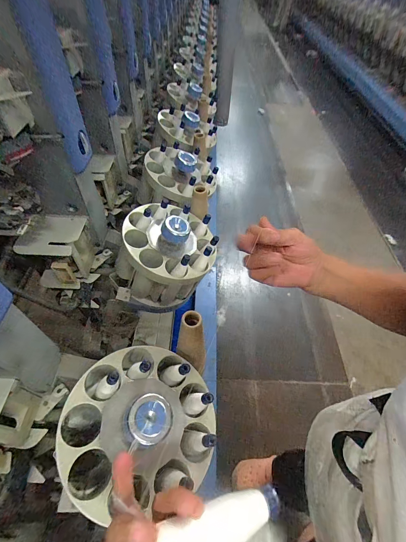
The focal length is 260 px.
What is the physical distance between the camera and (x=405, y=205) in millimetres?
1928

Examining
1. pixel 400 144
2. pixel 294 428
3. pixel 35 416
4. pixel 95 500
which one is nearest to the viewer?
pixel 95 500

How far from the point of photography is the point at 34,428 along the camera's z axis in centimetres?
54.7

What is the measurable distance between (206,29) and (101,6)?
3.179 ft

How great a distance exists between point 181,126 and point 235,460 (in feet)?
4.109

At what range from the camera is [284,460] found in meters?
1.000

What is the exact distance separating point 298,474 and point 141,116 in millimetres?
1585

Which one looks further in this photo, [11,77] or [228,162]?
[228,162]

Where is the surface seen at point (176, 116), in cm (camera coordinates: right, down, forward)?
(-9.6, -56.5, 95.9)

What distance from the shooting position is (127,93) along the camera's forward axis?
3.205ft

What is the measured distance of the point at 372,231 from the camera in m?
1.882

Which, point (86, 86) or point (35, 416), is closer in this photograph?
point (35, 416)

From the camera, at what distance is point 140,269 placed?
1.985 feet

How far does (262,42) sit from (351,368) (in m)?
1.990

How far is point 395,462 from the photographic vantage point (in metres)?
0.238

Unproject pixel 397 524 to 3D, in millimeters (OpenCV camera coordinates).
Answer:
(164, 214, 222)

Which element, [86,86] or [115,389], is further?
[86,86]

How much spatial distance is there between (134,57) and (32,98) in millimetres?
663

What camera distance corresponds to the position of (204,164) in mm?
881

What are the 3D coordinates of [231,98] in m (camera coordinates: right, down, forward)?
(0.191, -1.162, 1.768)

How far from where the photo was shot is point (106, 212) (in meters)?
0.924

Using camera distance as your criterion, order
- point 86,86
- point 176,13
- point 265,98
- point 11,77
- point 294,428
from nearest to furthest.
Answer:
point 11,77 < point 86,86 < point 294,428 < point 176,13 < point 265,98

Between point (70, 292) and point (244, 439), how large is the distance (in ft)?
2.834
